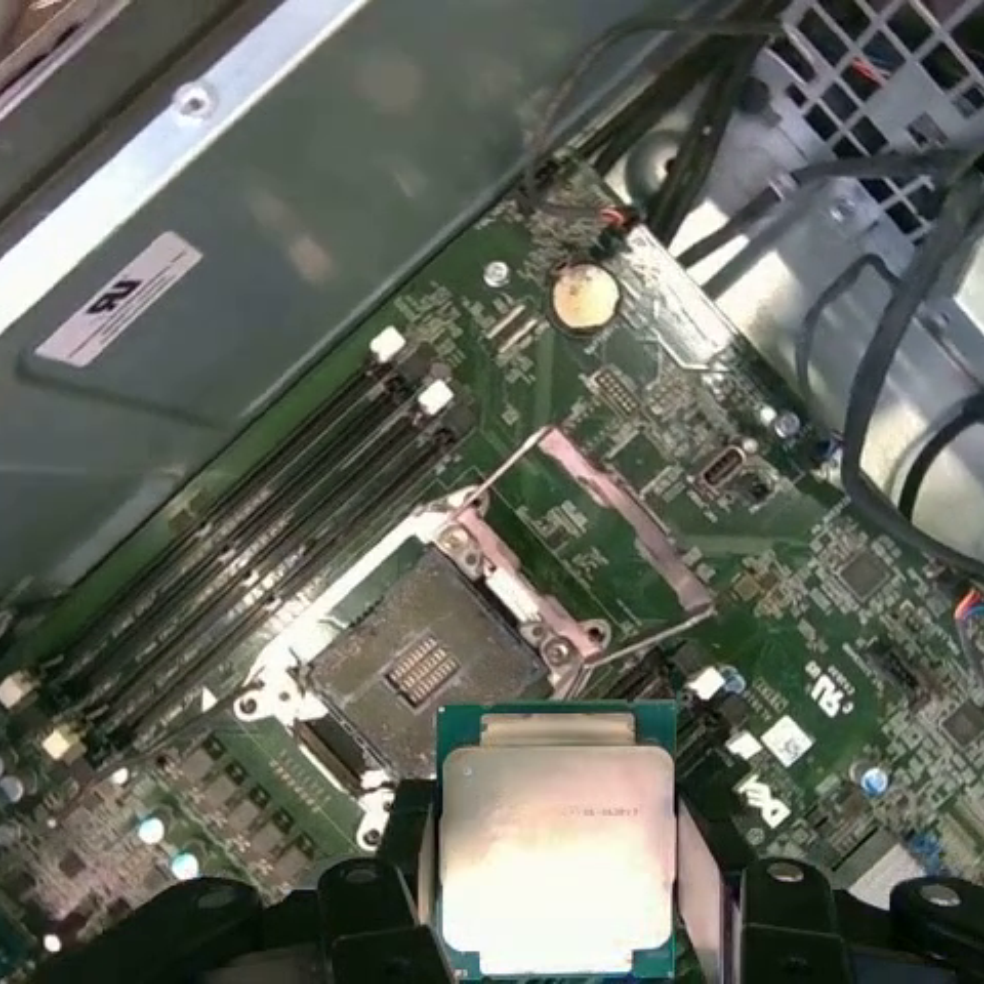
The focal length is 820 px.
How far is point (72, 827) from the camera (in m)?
0.252
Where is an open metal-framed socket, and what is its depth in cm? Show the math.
Position in the image: (413, 665)
Edge pixels: (318, 718), (645, 510)
Size in the image = sqrt((645 - 318)^2 + (718 - 510)^2) = 388 px
Real size ≈ 12.0 cm
Depth = focal length * real size / size in the image = 820 * 12.0 / 388 = 25.4 cm
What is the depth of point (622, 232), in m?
0.237
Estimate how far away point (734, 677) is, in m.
0.249
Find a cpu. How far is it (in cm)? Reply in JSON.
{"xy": [558, 849], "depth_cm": 14.9}
